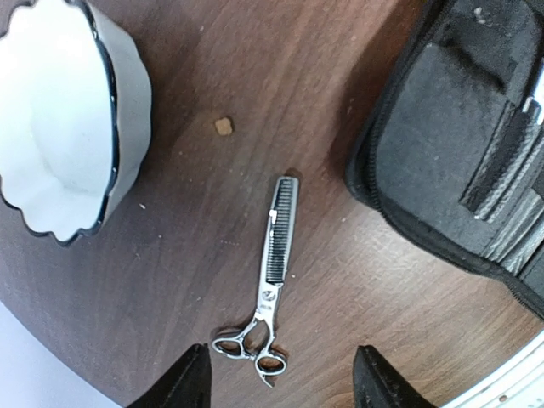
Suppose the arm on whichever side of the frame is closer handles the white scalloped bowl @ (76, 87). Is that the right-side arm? no
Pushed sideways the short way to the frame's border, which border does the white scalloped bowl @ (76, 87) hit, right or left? left
